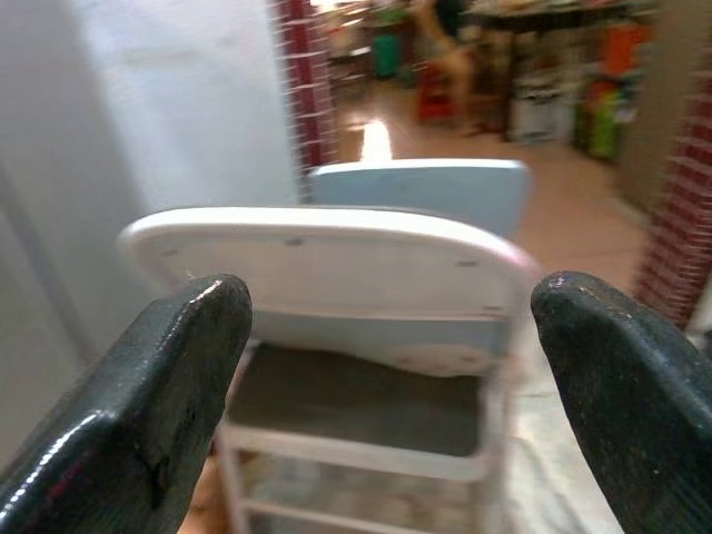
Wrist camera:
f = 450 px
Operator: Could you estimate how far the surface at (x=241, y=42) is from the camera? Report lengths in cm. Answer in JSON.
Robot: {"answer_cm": 78.7}
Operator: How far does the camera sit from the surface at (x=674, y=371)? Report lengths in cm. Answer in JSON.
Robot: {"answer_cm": 6.2}
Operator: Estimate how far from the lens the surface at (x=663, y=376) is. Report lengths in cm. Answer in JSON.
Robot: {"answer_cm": 6.2}
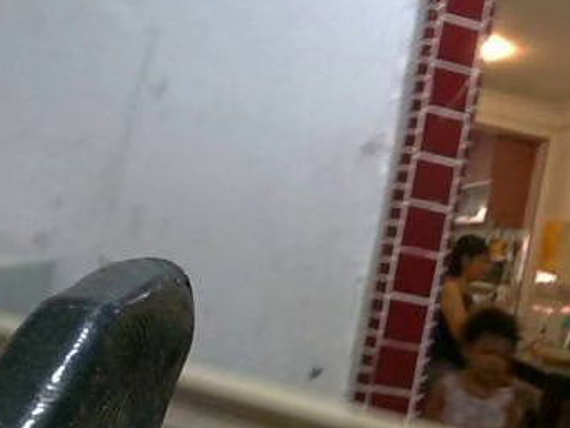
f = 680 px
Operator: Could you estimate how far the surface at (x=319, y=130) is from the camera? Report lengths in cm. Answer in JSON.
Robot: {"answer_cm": 85.3}
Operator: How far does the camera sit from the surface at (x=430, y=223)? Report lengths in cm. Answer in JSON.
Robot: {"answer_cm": 79.4}
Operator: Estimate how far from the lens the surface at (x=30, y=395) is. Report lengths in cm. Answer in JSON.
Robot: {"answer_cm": 6.4}
